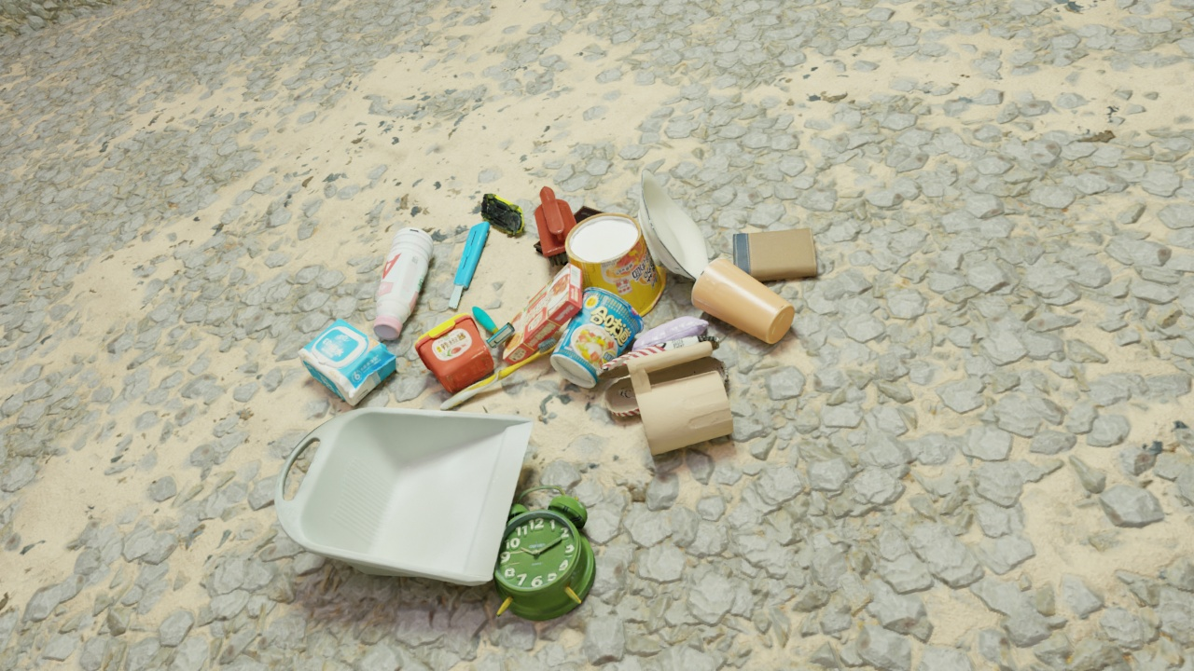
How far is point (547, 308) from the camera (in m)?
1.167
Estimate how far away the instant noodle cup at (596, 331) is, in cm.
114.5
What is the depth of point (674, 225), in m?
1.196
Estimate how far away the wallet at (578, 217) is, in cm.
135.7
